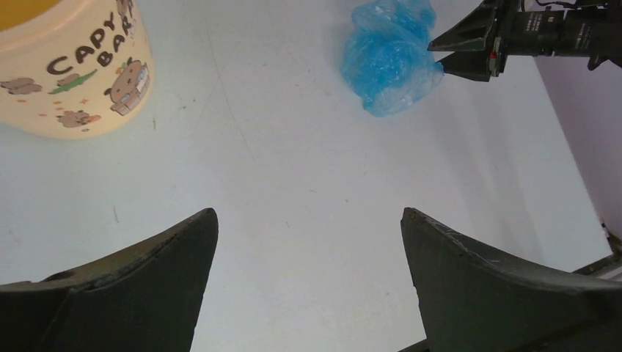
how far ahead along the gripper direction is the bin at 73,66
Around 17.8 cm
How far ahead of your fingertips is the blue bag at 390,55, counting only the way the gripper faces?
Around 39.1 cm
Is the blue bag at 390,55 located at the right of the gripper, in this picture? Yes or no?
Yes
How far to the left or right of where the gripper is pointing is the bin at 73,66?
21.5 cm to the left
